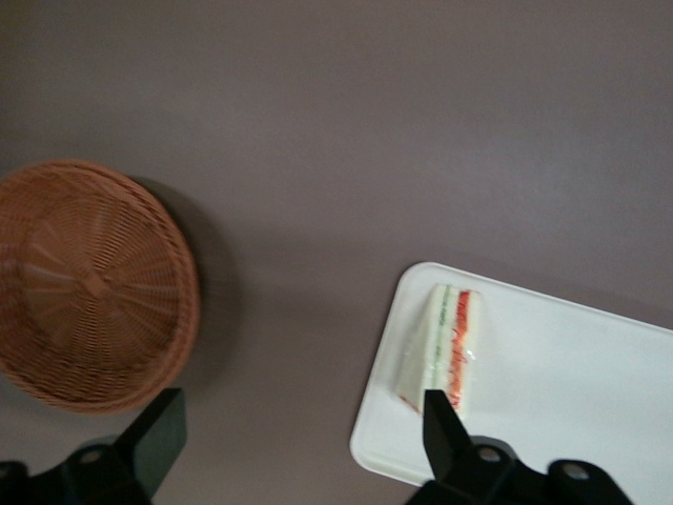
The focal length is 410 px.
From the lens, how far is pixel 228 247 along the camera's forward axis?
0.48 meters

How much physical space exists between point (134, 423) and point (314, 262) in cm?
35.9

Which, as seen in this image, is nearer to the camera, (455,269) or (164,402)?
(164,402)

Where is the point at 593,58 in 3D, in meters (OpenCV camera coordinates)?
(0.256, -0.201, 0.408)

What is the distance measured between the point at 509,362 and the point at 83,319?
51.6cm

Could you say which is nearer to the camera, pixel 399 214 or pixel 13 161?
pixel 399 214

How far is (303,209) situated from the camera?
467 millimetres

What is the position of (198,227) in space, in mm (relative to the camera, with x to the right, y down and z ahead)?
(-168, -36, 485)

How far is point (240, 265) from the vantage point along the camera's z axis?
485 mm

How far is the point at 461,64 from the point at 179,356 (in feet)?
1.43

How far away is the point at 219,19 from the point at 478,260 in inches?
15.46

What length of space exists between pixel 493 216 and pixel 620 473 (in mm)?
325

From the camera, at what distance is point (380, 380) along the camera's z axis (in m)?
0.48

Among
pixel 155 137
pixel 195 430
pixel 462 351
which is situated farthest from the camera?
pixel 195 430

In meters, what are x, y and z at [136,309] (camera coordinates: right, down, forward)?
(-0.249, 0.063, 0.497)

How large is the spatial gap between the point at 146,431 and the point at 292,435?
1.364ft

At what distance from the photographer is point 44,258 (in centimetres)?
50.2

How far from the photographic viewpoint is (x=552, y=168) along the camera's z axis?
1.400ft

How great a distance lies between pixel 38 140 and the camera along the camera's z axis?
0.50m

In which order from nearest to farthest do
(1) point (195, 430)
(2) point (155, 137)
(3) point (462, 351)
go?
(3) point (462, 351)
(2) point (155, 137)
(1) point (195, 430)

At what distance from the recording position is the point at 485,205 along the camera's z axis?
0.44 meters

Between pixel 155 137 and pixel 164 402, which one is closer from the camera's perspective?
pixel 164 402

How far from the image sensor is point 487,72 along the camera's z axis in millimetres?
422
